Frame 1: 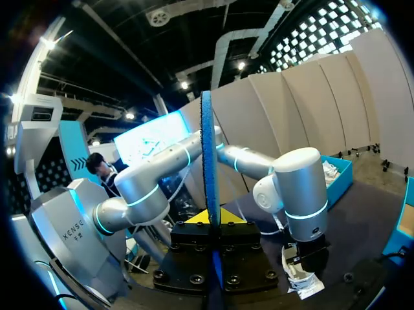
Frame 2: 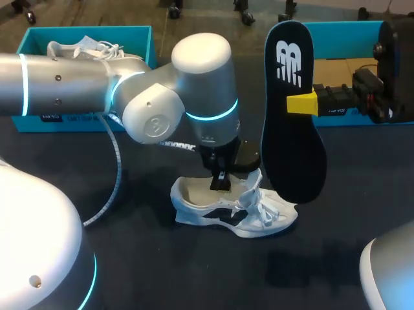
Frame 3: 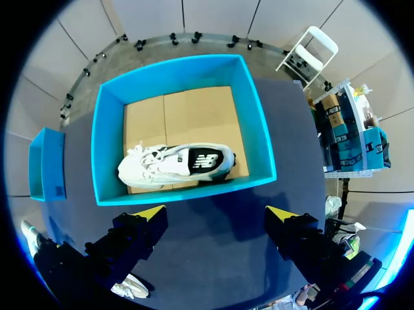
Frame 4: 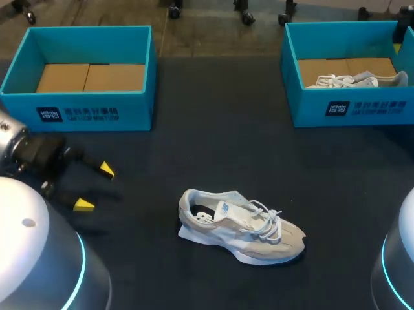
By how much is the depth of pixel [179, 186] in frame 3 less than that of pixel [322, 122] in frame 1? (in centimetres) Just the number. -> 145
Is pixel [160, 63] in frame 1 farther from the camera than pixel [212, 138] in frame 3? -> yep
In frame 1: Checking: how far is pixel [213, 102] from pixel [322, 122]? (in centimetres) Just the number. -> 191
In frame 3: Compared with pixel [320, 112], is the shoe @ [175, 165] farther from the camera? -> nope
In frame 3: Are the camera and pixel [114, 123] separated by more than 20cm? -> yep
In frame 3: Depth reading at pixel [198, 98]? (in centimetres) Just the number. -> 38
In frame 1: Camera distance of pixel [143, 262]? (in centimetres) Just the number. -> 143
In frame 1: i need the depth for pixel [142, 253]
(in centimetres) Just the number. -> 169
